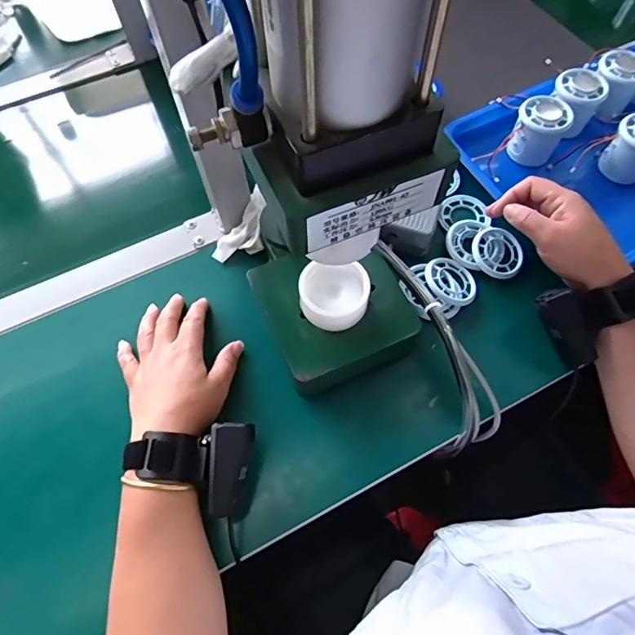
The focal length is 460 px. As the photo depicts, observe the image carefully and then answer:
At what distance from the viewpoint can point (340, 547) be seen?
56.9 cm

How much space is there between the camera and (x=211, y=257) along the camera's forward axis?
0.497 m

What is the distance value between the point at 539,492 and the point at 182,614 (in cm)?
44.0

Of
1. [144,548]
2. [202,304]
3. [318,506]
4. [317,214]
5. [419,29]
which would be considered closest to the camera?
[419,29]

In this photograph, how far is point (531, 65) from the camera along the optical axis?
29.53 inches

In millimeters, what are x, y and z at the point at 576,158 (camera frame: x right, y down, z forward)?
(311, -191, 553)

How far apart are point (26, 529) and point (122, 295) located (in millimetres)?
225

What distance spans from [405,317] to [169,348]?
212mm

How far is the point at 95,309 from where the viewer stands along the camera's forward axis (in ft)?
1.536

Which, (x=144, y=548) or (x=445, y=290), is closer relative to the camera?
(x=144, y=548)

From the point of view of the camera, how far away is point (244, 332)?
0.460 meters

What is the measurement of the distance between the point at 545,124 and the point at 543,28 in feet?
0.950

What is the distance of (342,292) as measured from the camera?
41.4 cm

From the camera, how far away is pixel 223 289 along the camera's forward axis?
1.591 ft

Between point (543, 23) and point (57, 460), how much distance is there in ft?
2.766

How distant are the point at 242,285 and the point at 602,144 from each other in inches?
18.14

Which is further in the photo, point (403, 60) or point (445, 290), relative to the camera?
point (445, 290)

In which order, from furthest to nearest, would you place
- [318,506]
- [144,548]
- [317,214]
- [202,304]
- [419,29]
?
[202,304], [318,506], [144,548], [317,214], [419,29]

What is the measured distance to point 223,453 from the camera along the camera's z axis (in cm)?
35.6

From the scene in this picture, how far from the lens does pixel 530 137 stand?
0.532 metres

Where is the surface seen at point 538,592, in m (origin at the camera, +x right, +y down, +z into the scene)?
(0.136, 0.169, 0.283)

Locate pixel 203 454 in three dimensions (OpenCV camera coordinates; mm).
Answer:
(-89, 107, 360)

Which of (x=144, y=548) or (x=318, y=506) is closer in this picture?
(x=144, y=548)
